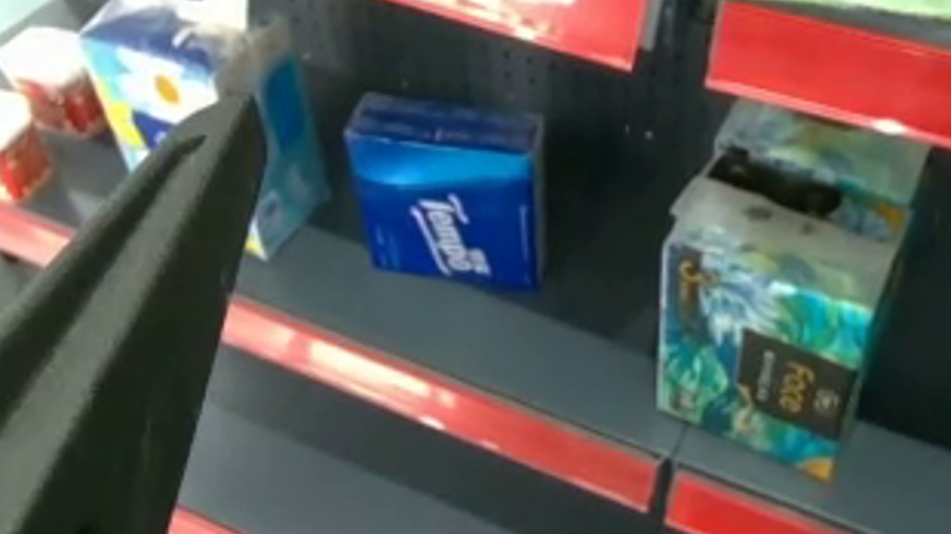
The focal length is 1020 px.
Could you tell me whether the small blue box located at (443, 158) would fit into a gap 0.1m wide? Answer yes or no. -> No
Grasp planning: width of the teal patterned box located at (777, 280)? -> 0.128m
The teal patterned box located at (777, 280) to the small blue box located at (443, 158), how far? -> 0.268m
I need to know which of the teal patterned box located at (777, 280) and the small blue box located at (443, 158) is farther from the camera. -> The small blue box
